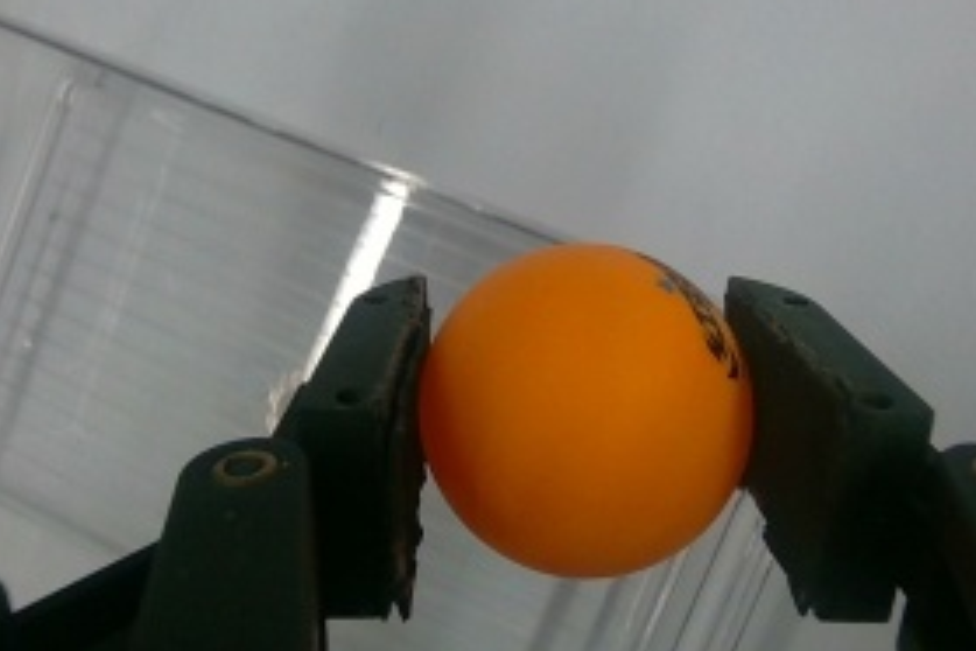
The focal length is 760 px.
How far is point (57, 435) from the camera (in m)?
0.269
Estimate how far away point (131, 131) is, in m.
0.264
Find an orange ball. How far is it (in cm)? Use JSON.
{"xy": [582, 407], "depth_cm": 6.9}
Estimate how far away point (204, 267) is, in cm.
25.8
